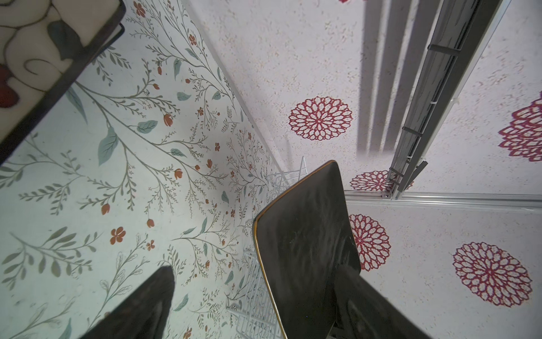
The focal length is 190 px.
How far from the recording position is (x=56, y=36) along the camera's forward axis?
0.14 metres

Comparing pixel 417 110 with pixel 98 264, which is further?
pixel 417 110

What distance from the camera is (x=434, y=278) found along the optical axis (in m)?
0.65

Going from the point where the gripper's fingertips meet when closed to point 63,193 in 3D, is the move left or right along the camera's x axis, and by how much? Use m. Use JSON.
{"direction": "left", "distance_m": 0.172}

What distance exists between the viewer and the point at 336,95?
459mm

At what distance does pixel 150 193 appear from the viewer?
24.6 cm

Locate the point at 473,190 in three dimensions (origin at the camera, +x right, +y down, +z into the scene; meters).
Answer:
(0.765, 0.074, 0.665)

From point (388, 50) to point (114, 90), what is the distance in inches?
17.64

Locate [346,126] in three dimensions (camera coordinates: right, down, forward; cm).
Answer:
(26.0, -11.0, 54.1)

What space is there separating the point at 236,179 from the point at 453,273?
0.80 metres

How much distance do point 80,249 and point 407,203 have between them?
3.232ft

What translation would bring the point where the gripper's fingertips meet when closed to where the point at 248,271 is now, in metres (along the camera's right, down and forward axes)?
(-0.016, 0.195, 0.388)

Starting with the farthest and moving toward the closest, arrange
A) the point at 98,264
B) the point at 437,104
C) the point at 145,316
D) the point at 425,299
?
the point at 425,299
the point at 437,104
the point at 98,264
the point at 145,316

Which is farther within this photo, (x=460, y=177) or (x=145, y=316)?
(x=460, y=177)

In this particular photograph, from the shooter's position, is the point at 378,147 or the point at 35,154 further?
the point at 378,147

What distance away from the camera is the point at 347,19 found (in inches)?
12.88

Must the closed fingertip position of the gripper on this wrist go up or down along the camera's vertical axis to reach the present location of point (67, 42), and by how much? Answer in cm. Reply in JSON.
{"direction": "up", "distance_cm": 14.1}

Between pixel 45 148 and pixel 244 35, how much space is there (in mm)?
356

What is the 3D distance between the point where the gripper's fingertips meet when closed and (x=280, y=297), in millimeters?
171

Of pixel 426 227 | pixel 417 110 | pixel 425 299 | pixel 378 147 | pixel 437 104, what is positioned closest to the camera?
pixel 437 104

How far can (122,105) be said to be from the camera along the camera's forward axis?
21.8 cm

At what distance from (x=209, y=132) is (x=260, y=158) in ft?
0.77

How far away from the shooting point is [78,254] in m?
0.18

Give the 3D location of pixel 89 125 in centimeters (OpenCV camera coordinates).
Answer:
(-16.5, -4.0, 19.0)

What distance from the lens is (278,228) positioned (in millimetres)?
240

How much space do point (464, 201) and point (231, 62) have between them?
3.023 ft

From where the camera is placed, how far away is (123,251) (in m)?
0.21
